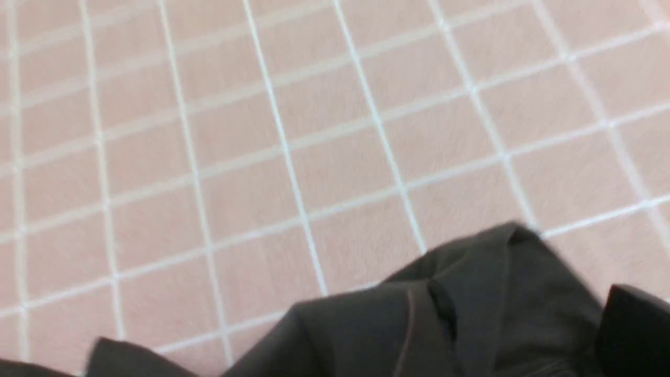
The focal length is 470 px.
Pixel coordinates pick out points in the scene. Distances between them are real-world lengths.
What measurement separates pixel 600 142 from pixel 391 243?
0.10 meters

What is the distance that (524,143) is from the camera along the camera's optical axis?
0.21 meters

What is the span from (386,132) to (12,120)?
200 millimetres

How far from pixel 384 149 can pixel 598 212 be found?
9.4 cm

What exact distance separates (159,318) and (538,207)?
17.4cm

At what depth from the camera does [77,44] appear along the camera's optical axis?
263mm

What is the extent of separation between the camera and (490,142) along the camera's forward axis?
0.21 m

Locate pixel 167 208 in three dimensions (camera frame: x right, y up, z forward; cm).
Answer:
(-8.5, -0.5, 22.9)

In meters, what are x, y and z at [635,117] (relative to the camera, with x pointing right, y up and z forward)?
(0.126, 0.035, 0.206)

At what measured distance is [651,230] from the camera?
19.3 cm

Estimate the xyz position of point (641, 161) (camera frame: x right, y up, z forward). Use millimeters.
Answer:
(125, 15, 201)

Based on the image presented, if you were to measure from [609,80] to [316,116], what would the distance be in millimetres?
133

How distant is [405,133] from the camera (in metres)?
0.22

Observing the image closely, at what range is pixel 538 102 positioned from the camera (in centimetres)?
21.5

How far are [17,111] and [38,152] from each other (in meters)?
0.03

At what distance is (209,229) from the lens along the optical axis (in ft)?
0.73

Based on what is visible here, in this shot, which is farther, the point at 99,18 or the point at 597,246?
the point at 99,18

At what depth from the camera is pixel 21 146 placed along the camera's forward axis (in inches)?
9.85

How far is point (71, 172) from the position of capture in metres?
0.24
